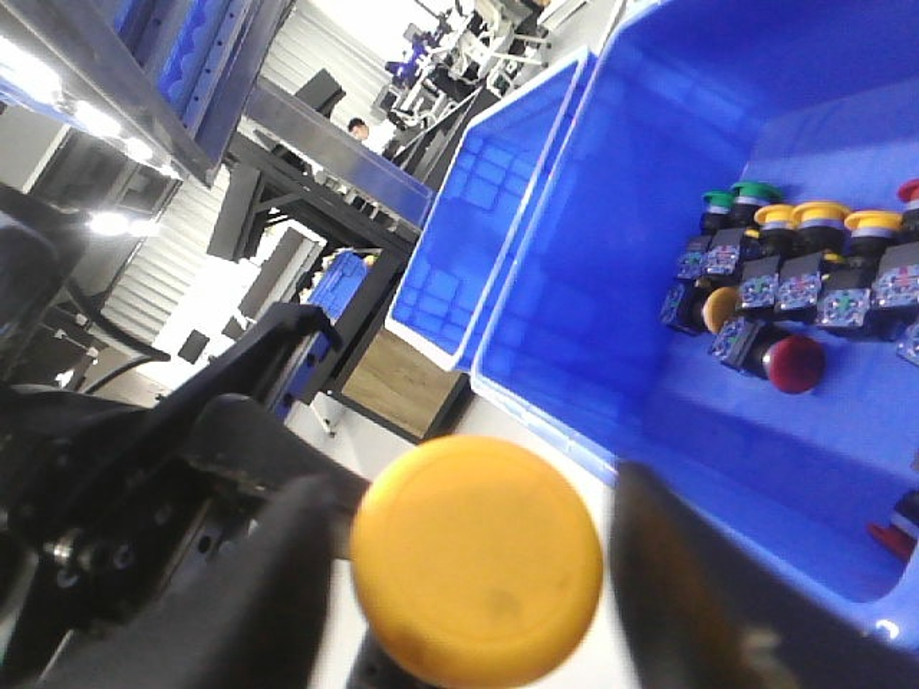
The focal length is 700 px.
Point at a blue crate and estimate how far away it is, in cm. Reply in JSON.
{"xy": [509, 150], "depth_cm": 102.6}
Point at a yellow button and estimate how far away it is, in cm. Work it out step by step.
Position in the image: (477, 560)
Edges: (352, 562), (602, 562)
Size in the image = 602 − 352 = 250 px
Physical size ≈ 3.6 cm
Depth = focal length × physical size ÷ size in the image = 700 × 3.6 ÷ 250 = 10.1 cm
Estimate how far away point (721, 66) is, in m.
0.575
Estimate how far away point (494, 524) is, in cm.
10.2
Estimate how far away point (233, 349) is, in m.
0.196
